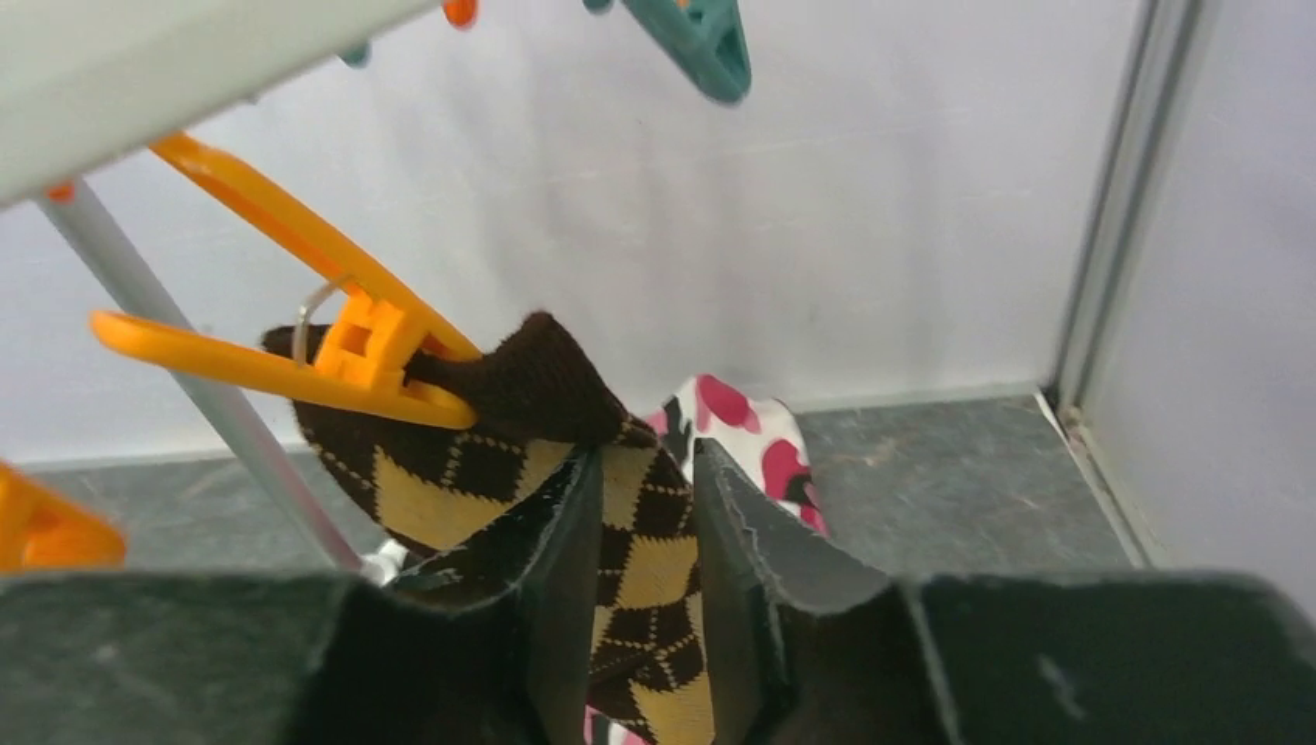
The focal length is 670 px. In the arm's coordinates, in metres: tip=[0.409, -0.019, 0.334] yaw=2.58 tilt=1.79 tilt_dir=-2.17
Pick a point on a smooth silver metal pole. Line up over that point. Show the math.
Smooth silver metal pole: pixel (79, 216)
Where the gripper would land: (649, 456)
Error right in the picture ≈ -0.265 m
Error up in the picture ≈ 0.182 m
Picture right, in the arm's axes = (cos(yaw), sin(yaw)) = (cos(2.58), sin(2.58)) = (-0.846, 0.533)
Picture up, in the arm's axes = (-sin(yaw), cos(yaw)) = (-0.533, -0.846)
Move = error right × picture right + error up × picture up = -0.265 × (-0.846, 0.533) + 0.182 × (-0.533, -0.846) = (0.127, -0.295) m
Target = tip + move = (0.409, -0.019) + (0.127, -0.295) = (0.536, -0.314) m
Distance to move = √(0.127² + (-0.295)²) = 0.321 m
Lined up already (within 0.02 m)? 0.321 ≥ 0.02, so no
